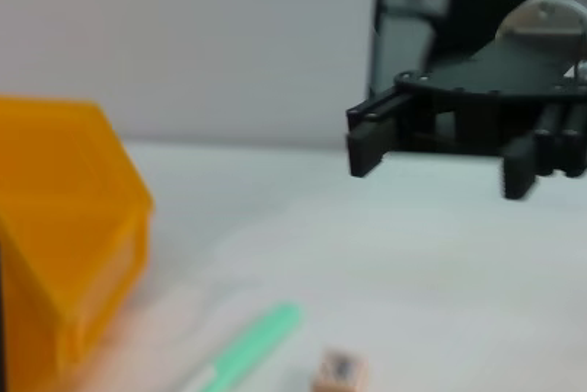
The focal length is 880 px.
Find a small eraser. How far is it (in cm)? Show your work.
Pixel: (337, 383)
Edges: (315, 375), (362, 387)
Span in the image = sqrt((362 - 315)^2 + (387 - 375)^2) = 49 px
Physical span ≈ 2.3 cm
Depth = focal length * physical span / span in the image = 880 * 2.3 / 49 = 41.3 cm
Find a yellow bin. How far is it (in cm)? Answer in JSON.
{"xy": [29, 175], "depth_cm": 51.5}
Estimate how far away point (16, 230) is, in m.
0.52
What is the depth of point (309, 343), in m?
0.49
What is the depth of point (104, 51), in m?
0.81
